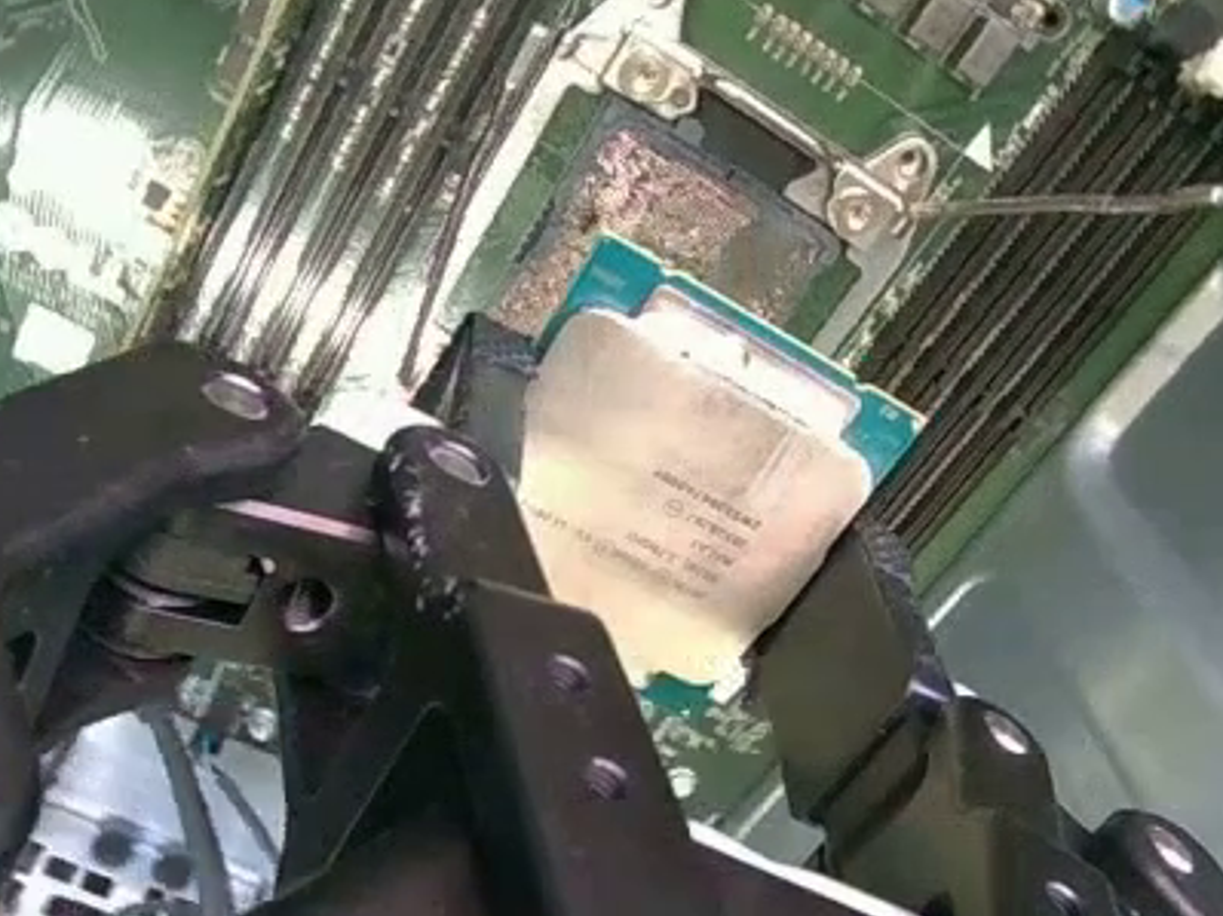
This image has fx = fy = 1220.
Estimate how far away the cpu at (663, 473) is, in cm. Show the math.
Actual size ≈ 4.3 cm
Endpoints: (528, 390), (817, 569)
Apparent size = √((817 - 528)² + (569 - 390)²) = 340 px
Depth = focal length × actual size / apparent size = 1220 × 4.3 / 340 = 15.4 cm
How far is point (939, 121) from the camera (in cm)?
22.2
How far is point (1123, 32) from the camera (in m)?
0.213
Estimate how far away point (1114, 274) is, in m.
0.236
